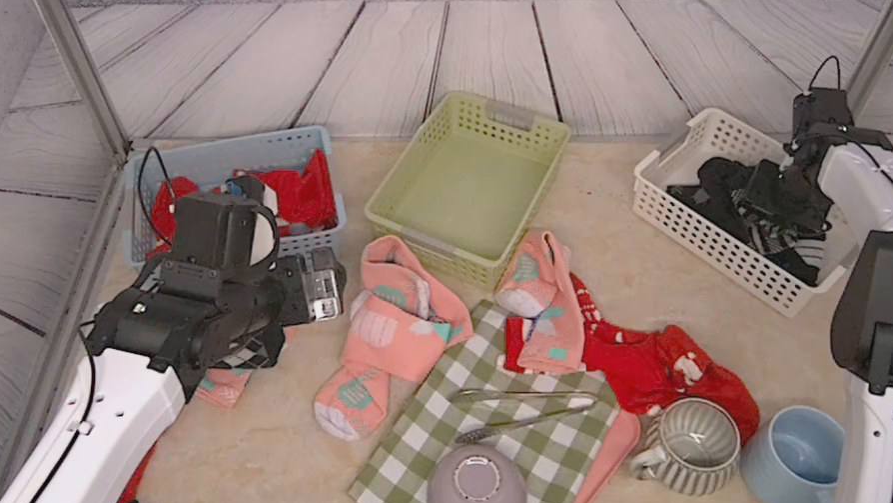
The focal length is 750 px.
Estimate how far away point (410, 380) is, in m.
0.923
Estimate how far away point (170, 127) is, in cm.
126.0
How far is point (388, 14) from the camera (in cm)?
110.2
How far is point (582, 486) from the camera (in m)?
0.864
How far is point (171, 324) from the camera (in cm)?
53.3
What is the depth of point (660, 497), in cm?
86.4
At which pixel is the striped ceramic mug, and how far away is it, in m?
(692, 445), 0.900 m
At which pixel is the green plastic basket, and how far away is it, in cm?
(464, 178), 119.6 cm
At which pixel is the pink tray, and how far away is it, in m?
(619, 446), 0.895 m
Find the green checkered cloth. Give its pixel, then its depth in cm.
(553, 424), 91.4 cm
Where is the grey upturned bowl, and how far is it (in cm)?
(477, 496), 79.8 cm
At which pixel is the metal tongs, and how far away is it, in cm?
(557, 403), 93.2 cm
